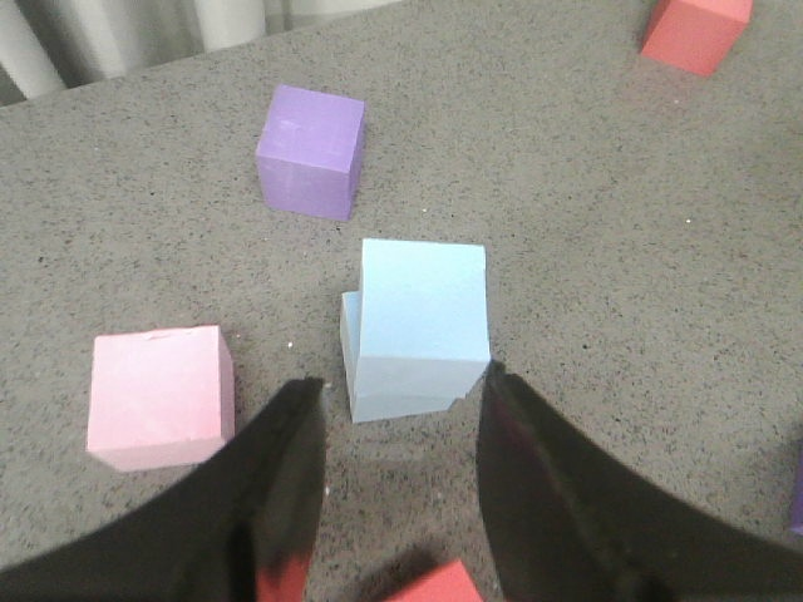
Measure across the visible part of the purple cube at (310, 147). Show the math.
Actual size ~ 8.2 cm
Edge pixels: (297, 213), (321, 93)
Size in the image = sqrt((321 - 297)**2 + (213 - 93)**2) = 122 px
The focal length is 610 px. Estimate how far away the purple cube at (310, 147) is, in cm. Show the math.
Depth = focal length * actual size / size in the image = 610 * 8.2 / 122 = 41.0 cm
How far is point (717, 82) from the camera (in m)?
0.537
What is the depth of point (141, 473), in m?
0.347
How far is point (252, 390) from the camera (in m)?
0.374
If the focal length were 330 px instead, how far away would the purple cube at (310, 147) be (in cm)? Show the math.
Depth = focal length * actual size / size in the image = 330 * 8.2 / 122 = 22.2 cm
